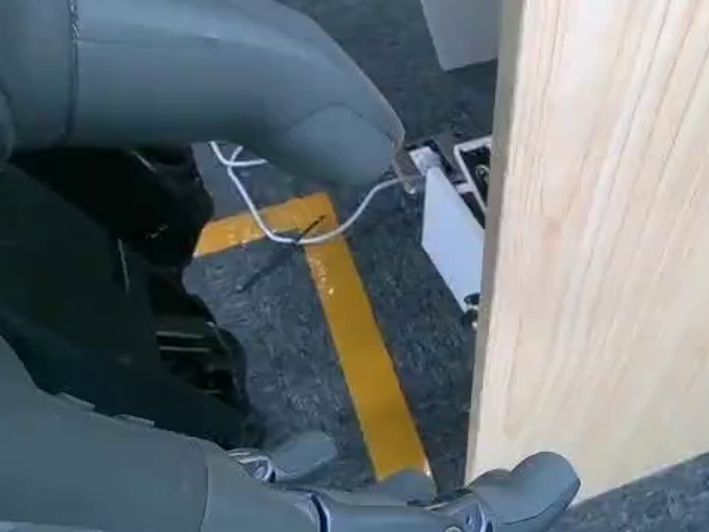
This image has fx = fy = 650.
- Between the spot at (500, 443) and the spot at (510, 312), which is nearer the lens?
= spot at (510, 312)
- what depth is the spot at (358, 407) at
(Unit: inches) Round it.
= 29
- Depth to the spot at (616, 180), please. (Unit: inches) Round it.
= 11
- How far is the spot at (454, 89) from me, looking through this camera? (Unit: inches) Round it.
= 43
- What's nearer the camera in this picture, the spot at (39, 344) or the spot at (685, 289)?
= spot at (39, 344)
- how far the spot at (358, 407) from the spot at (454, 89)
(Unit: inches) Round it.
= 23
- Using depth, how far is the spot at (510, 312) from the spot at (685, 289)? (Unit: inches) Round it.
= 5
